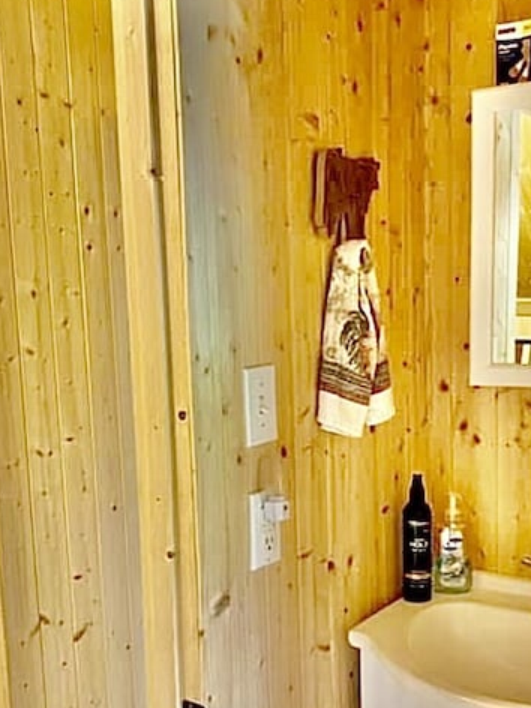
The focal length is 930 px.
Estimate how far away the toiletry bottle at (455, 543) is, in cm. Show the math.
Edge pixels: (454, 493), (454, 594)
Physical size: about 21.7 cm
Size in the image = 594 - 493 = 101 px
Distance from the camera = focal length * physical size / size in the image = 930 * 21.7 / 101 = 199.8 cm
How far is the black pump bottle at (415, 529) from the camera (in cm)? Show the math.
Edge pixels: (417, 472), (416, 603)
Physical size: about 27.3 cm
Size in the image = sqrt((417 - 416)^2 + (603 - 472)^2) = 131 px
Distance from the camera = focal length * physical size / size in the image = 930 * 27.3 / 131 = 193.8 cm
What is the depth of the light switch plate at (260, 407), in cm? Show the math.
Edge pixels: (258, 366), (262, 446)
Physical size: about 13.3 cm
Size in the image = sqrt((262 - 258)^2 + (446 - 366)^2) = 80 px
Distance from the camera = focal length * physical size / size in the image = 930 * 13.3 / 80 = 154.6 cm
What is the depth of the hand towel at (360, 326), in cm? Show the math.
Edge pixels: (356, 239), (355, 438)
Physical size: about 36.2 cm
Size in the image = sqrt((356 - 355)^2 + (438 - 239)^2) = 199 px
Distance from the camera = focal length * physical size / size in the image = 930 * 36.2 / 199 = 169.2 cm
